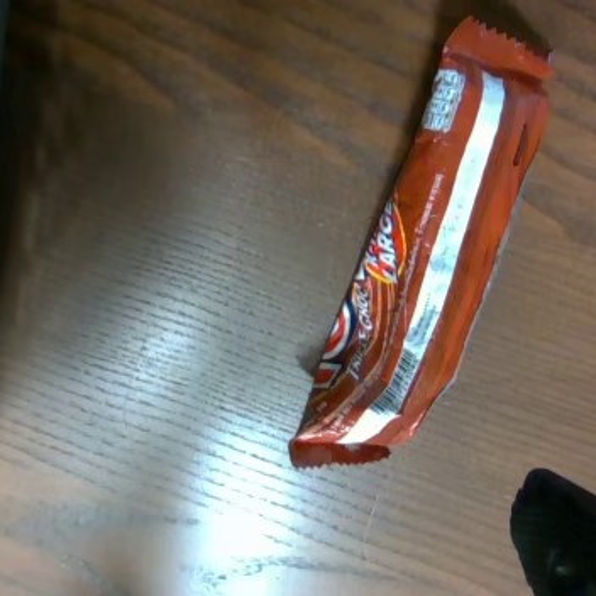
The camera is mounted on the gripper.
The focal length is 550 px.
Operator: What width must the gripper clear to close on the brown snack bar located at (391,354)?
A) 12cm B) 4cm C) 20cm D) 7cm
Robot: B
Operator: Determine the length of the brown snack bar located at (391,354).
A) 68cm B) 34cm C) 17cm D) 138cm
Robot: C
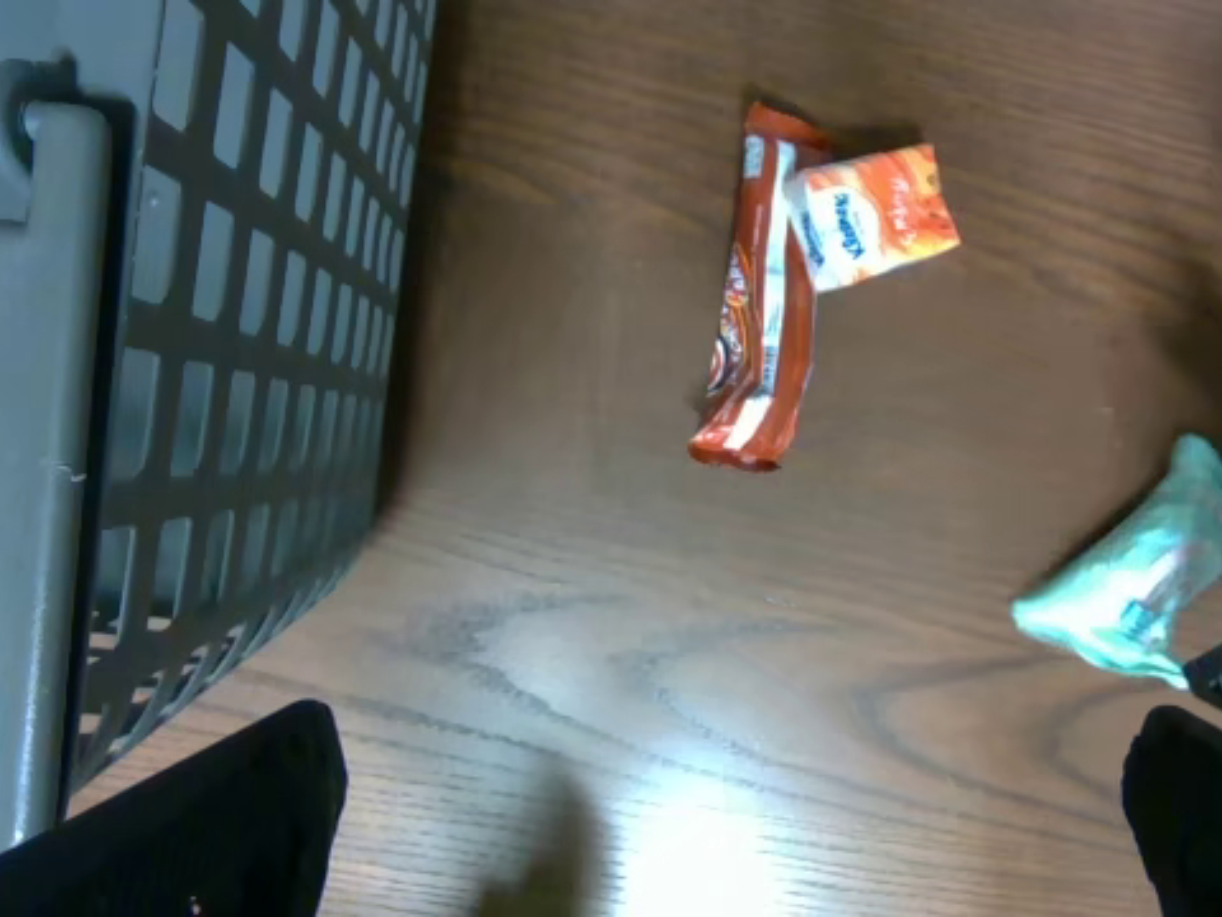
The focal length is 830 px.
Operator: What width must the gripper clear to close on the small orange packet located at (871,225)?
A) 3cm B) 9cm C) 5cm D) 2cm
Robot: C
